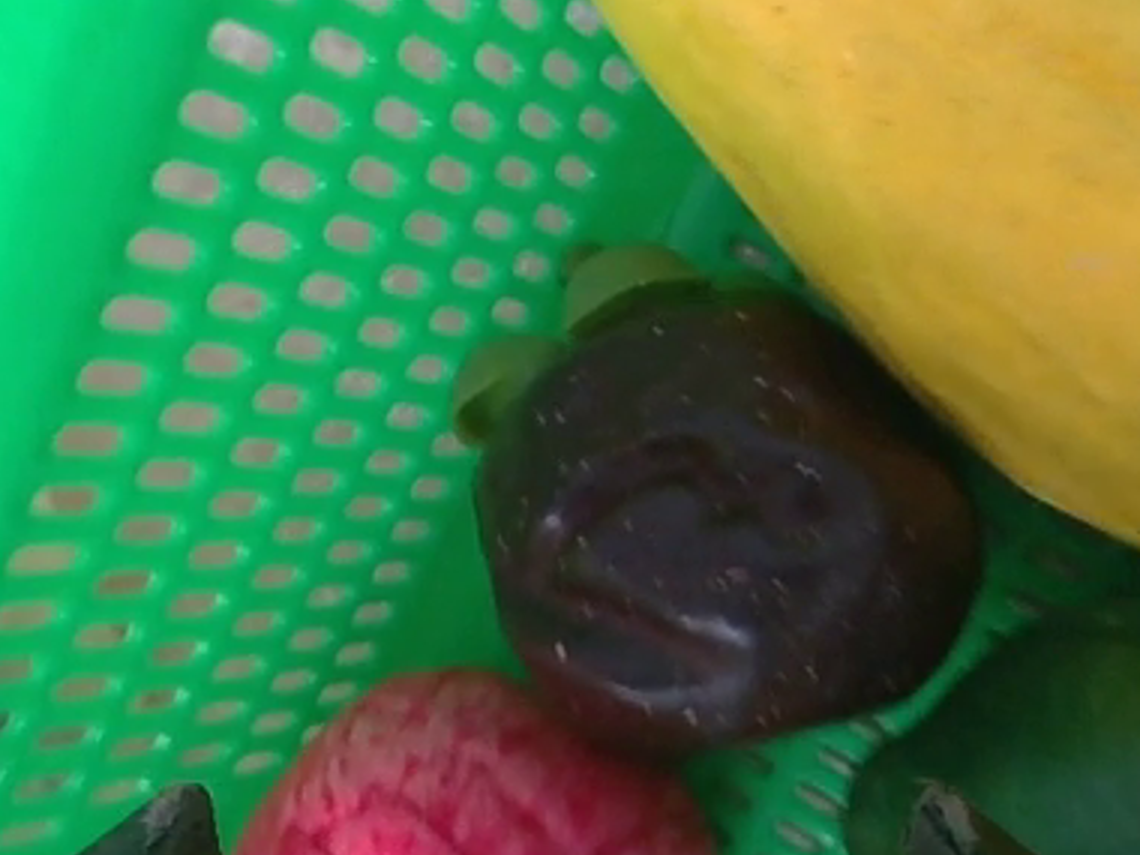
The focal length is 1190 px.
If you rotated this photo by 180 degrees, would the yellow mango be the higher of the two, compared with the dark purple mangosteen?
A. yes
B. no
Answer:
B
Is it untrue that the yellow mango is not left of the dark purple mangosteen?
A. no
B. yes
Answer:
A
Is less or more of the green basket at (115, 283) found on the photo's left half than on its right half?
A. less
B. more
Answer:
B
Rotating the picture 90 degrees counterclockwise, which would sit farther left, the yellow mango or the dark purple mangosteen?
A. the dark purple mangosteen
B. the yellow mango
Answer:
B
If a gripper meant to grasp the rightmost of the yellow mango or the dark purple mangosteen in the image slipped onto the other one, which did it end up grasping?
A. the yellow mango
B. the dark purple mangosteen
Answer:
B
